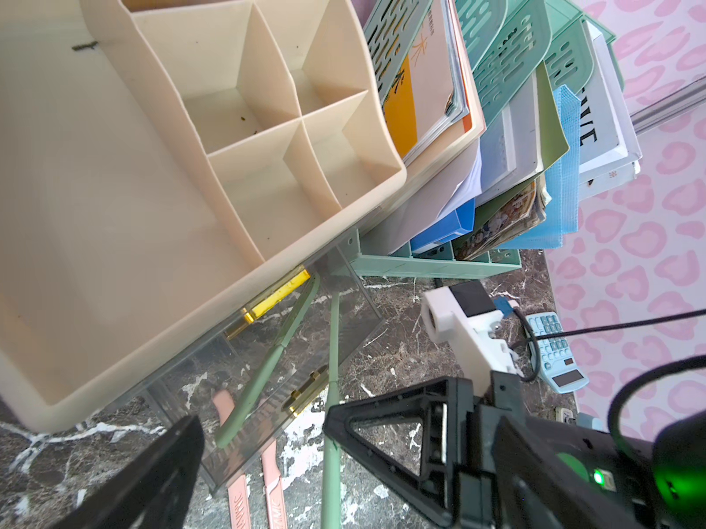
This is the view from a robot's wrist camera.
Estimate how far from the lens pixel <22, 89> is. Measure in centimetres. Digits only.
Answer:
12.6
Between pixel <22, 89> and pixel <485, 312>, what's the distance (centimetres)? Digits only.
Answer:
27.5
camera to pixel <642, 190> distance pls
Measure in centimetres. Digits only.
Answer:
65.5
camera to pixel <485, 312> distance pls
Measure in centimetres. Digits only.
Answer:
21.4
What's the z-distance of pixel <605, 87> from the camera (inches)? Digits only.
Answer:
14.0
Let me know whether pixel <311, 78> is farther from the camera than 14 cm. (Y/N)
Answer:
Y
